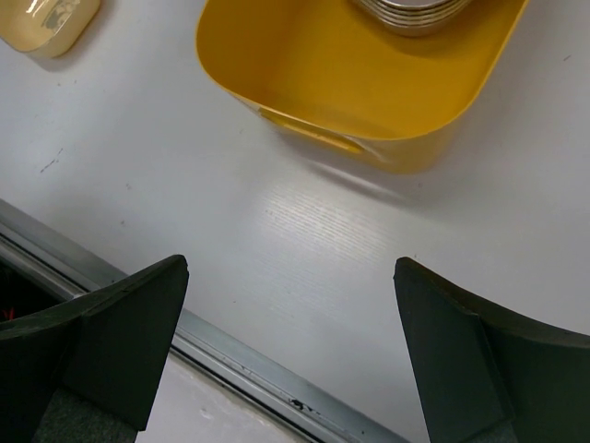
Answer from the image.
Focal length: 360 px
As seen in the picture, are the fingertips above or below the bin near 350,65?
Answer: In the picture, the fingertips are below the bin near 350,65.
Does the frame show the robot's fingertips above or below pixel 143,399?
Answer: In the frame, the robot's fingertips are above pixel 143,399.
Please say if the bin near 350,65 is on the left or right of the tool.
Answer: I'd say right.
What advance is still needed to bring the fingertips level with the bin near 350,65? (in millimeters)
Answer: 258 millimeters along the approach axis.
